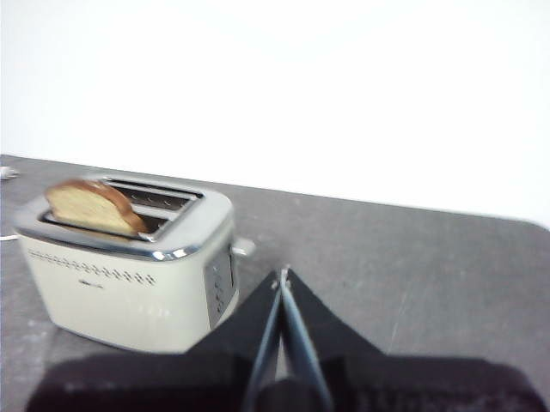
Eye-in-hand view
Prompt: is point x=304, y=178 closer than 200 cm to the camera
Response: yep

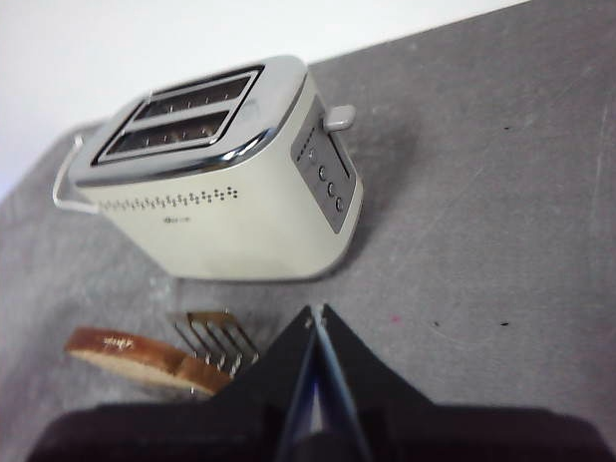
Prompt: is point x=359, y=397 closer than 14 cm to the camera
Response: yep

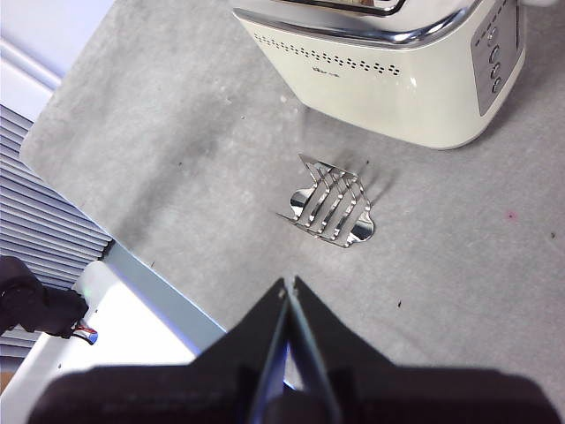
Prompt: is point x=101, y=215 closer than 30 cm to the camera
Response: nope

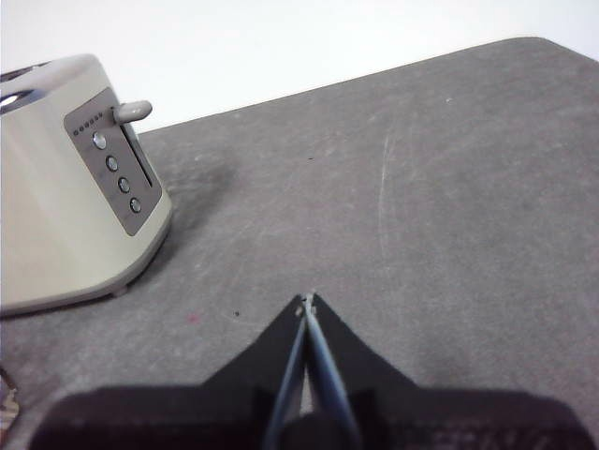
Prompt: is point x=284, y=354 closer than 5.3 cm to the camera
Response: nope

